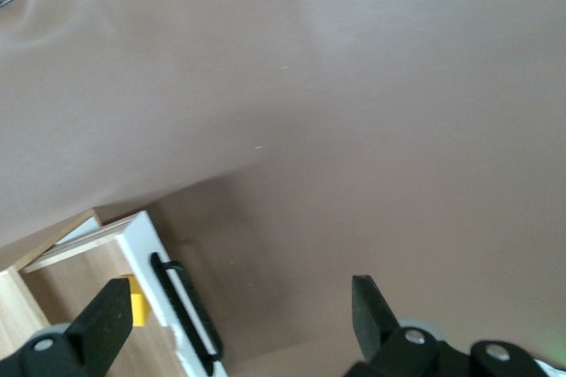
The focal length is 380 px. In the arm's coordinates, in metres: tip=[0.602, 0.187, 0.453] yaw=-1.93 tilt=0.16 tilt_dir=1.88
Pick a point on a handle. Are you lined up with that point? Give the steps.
Handle: at (162, 267)
Where the gripper would land: (292, 122)
Error right in the picture: about -0.173 m
Error up in the picture: about -0.182 m
Picture right, in the arm's axes = (cos(yaw), sin(yaw)) = (cos(-1.93), sin(-1.93)) = (-0.352, -0.936)
Picture up, in the arm's axes = (-sin(yaw), cos(yaw)) = (0.936, -0.352)
Move = error right * picture right + error up * picture up = -0.173 * (-0.352, -0.936) + (-0.182) * (0.936, -0.352) = (-0.109, 0.226) m
New position = tip + move = (0.602, 0.187) + (-0.109, 0.226) = (0.493, 0.413) m
Distance to move = sqrt((-0.109)^2 + 0.226^2) = 0.251 m
Lined up (within 0.02 m)? 0.251 >= 0.02, so no
